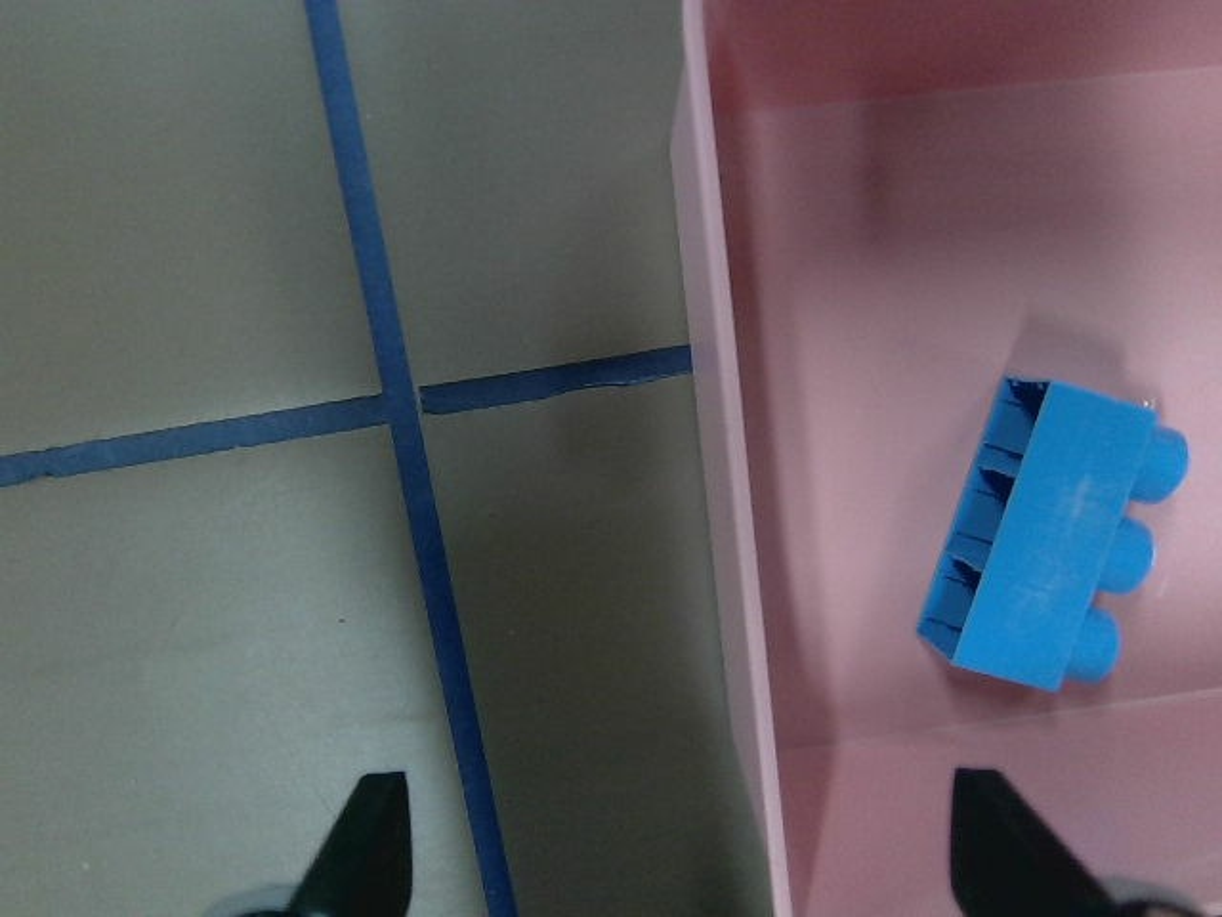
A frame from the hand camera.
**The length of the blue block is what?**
approx. 3.8in

